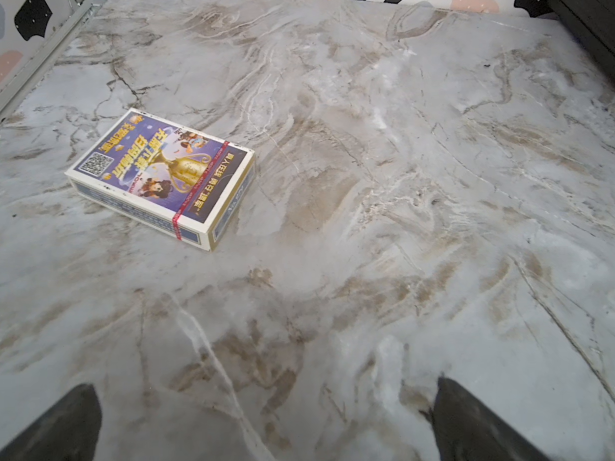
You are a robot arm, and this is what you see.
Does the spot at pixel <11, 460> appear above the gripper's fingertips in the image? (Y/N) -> N
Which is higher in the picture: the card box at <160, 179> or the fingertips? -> the card box at <160, 179>
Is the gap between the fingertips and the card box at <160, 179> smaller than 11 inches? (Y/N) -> Y
